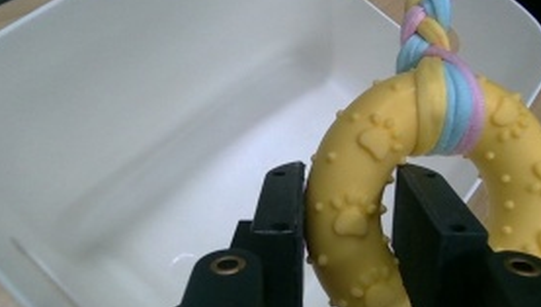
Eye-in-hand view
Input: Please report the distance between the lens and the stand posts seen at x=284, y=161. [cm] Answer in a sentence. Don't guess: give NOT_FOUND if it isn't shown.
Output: NOT_FOUND
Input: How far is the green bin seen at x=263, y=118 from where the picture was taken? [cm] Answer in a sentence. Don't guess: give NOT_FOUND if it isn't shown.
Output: NOT_FOUND
